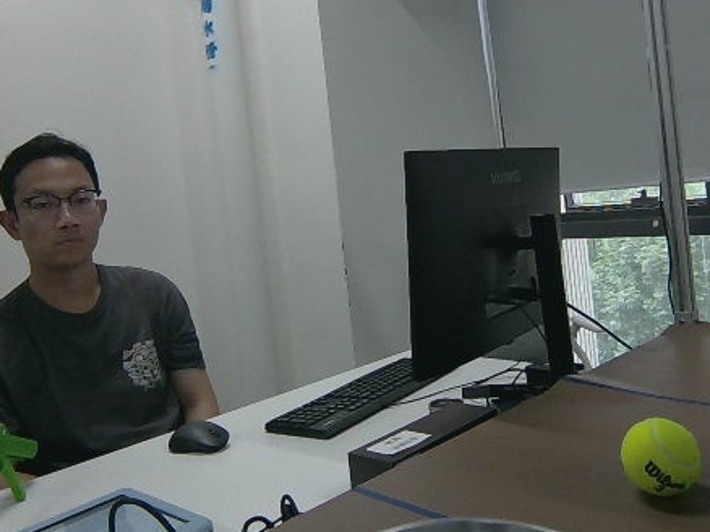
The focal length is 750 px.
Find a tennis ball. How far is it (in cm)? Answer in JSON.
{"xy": [658, 446], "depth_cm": 66.0}
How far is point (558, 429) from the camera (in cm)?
87.6
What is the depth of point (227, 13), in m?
2.590
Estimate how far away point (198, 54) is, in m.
2.882
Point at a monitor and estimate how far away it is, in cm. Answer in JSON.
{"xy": [485, 271], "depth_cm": 116.8}
